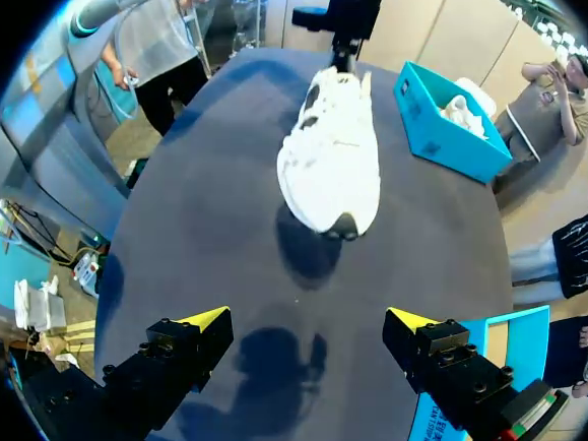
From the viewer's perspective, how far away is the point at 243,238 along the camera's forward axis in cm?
35.3

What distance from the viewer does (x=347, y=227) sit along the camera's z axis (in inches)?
7.02

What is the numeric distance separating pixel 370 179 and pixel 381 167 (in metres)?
0.290

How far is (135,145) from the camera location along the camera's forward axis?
57.67 inches

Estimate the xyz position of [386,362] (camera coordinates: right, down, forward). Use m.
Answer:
(0.149, 0.231, 0.270)

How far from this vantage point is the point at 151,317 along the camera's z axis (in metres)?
0.281

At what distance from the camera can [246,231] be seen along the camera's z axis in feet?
1.176

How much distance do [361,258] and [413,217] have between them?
0.508ft

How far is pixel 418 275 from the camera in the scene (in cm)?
33.7

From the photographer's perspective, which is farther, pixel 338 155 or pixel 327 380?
pixel 327 380

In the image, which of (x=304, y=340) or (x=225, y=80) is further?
(x=225, y=80)

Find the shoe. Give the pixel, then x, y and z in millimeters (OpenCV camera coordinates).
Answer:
(330, 156), at (33, -60, 192)

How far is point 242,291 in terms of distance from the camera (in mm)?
315

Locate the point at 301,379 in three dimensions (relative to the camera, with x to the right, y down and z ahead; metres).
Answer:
(0.007, 0.239, 0.258)

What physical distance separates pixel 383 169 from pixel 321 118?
27.9 cm

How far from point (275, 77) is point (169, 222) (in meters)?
0.553

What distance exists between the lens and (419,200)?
409 mm

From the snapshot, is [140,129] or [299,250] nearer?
[299,250]
